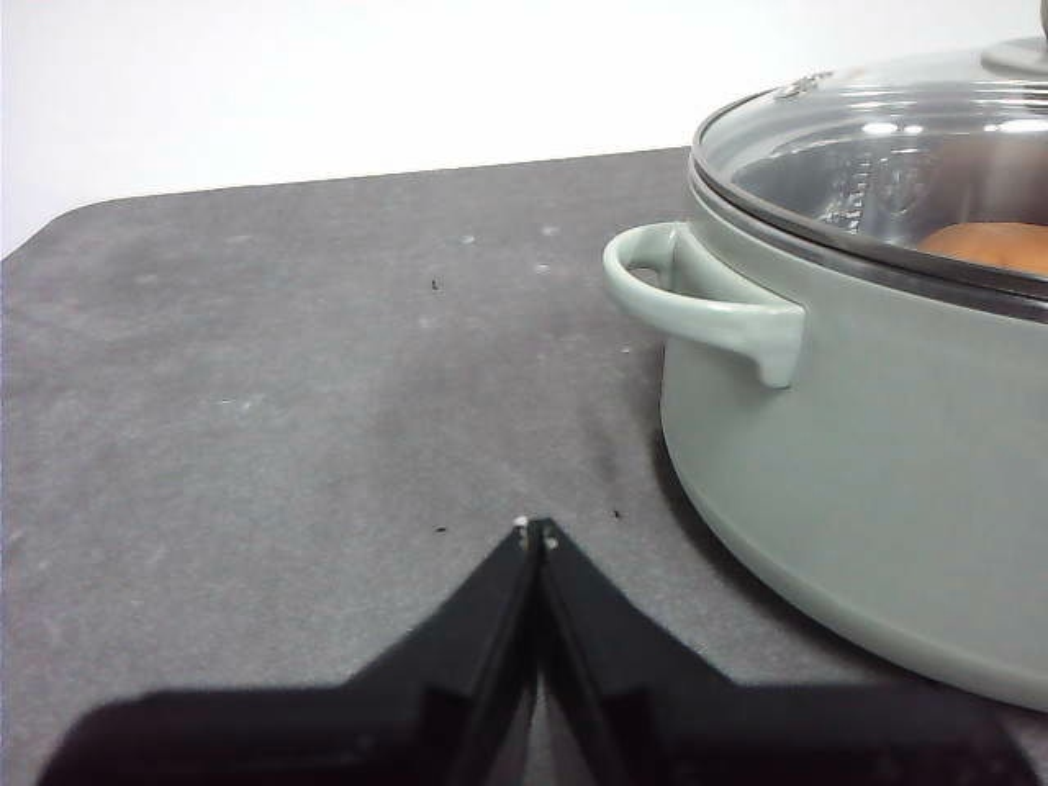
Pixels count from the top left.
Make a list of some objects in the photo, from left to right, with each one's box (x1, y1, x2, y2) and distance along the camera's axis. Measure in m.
1. light green pot: [604, 193, 1048, 711], 0.190 m
2. orange round food: [919, 223, 1048, 275], 0.278 m

